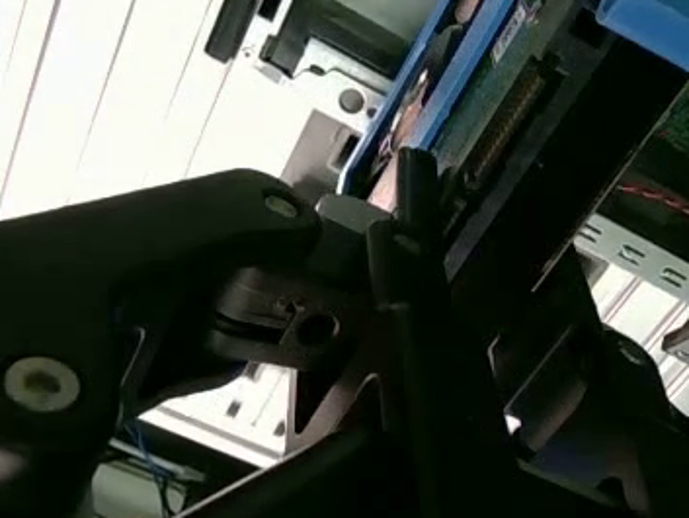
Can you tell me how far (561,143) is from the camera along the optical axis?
0.409 ft

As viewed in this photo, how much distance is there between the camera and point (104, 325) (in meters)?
0.08

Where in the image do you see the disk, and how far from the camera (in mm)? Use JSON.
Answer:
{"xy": [547, 57], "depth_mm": 126}

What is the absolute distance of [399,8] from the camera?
0.29 metres

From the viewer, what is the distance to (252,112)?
48.5 centimetres

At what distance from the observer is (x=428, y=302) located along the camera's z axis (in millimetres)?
103

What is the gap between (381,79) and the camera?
29.0 cm

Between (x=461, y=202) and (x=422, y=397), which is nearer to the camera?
(x=422, y=397)

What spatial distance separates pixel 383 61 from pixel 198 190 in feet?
0.66

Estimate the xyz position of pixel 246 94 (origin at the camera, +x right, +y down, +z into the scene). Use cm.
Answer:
(-5.8, -9.9, 48.0)

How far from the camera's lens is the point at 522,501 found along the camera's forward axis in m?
0.08

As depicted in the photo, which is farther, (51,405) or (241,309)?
(241,309)

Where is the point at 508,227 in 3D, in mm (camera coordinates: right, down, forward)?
(28, -5, 131)

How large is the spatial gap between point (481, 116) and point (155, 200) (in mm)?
68

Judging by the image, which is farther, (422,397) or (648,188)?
(648,188)

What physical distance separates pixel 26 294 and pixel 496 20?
0.371 feet

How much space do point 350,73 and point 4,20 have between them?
282 millimetres

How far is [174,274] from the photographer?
0.309 ft
